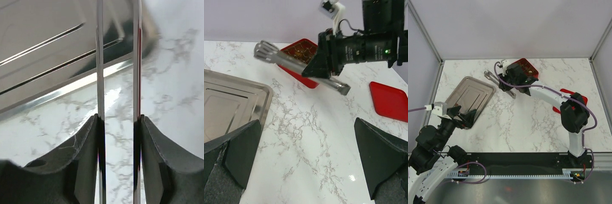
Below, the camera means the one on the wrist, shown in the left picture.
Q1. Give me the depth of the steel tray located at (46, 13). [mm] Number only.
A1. 330

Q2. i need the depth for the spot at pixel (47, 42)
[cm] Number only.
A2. 32.9

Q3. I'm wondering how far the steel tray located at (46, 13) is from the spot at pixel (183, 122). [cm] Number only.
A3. 25.4

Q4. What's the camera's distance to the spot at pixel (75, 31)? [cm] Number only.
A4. 31.5

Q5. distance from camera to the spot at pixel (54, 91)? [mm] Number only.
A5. 314

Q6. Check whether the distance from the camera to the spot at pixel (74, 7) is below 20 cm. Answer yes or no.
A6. no

